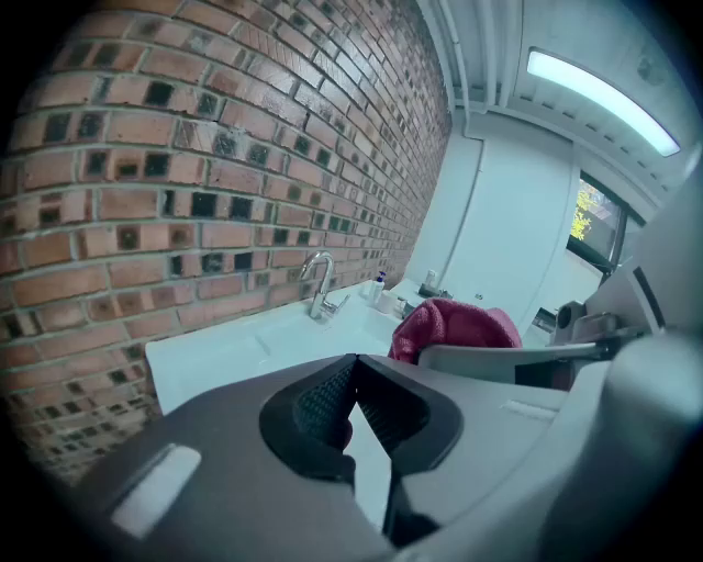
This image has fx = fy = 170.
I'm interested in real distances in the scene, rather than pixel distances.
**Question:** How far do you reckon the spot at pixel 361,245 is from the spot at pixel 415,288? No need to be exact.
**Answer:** 37 inches

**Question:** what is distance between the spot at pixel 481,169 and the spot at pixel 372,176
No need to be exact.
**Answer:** 62 inches

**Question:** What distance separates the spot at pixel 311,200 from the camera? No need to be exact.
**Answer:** 17 inches

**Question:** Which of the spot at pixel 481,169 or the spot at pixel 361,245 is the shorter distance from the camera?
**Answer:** the spot at pixel 361,245

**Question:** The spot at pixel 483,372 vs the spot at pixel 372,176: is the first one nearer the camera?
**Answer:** yes

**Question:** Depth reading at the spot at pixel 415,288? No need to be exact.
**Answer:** 59 inches

